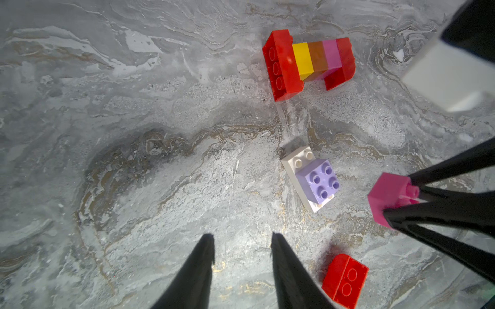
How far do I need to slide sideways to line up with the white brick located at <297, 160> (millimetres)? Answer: Best guess: 59 millimetres to the right.
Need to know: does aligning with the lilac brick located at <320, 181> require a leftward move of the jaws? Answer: No.
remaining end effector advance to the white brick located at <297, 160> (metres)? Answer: Still 0.101 metres.
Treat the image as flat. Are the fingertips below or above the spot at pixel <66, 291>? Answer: In the image, the fingertips are above the spot at pixel <66, 291>.
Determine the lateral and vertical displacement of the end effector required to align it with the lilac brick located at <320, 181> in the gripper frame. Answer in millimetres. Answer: It's 78 millimetres to the right and 22 millimetres down in the gripper's frame.
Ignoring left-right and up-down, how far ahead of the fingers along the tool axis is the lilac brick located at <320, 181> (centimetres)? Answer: About 8.1 centimetres, forward only.
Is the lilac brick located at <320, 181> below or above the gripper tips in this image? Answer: In the image, the lilac brick located at <320, 181> is above the gripper tips.
